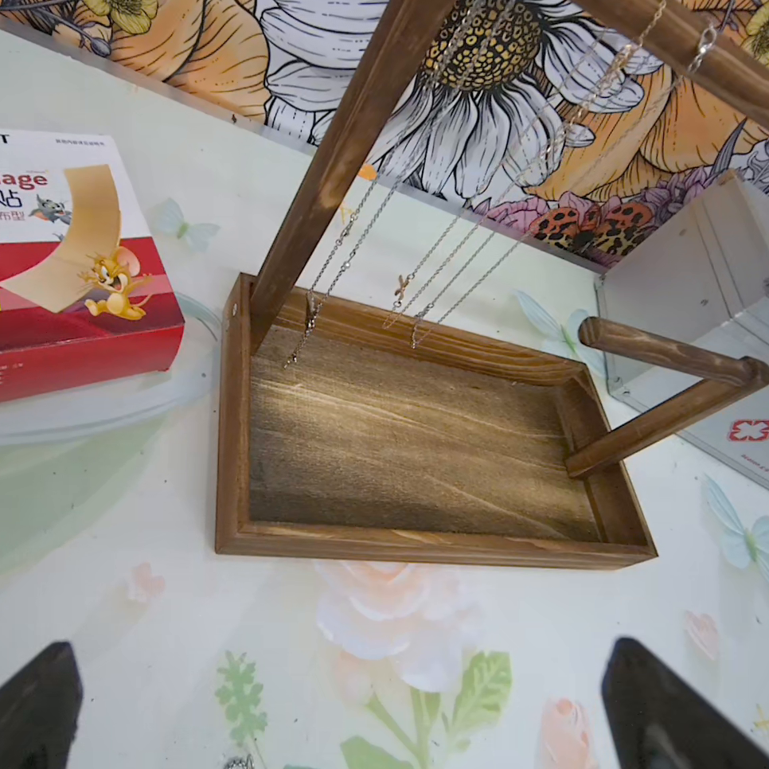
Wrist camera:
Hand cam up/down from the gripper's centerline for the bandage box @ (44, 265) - up
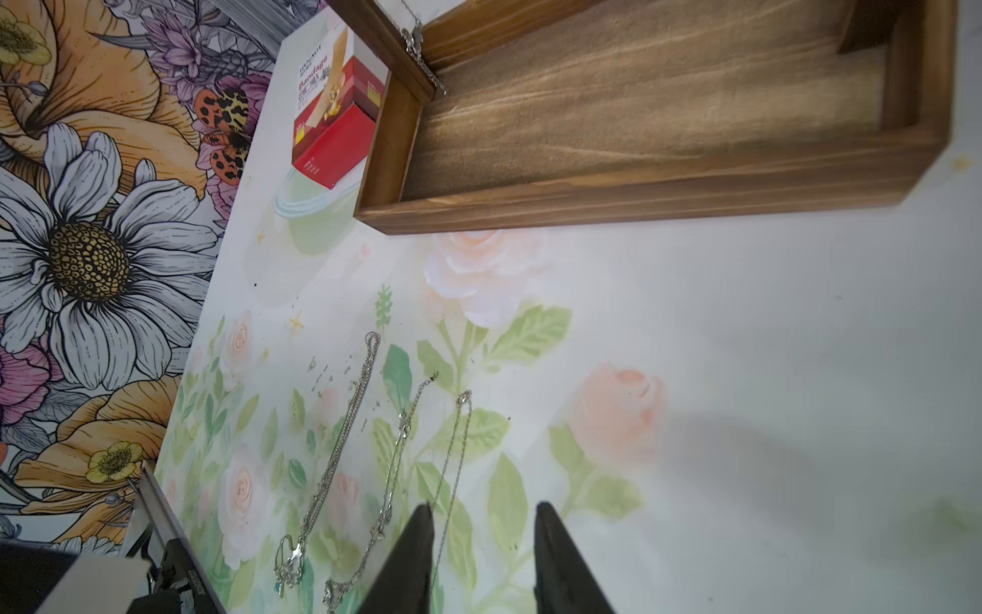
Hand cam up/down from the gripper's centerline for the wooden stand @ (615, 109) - up
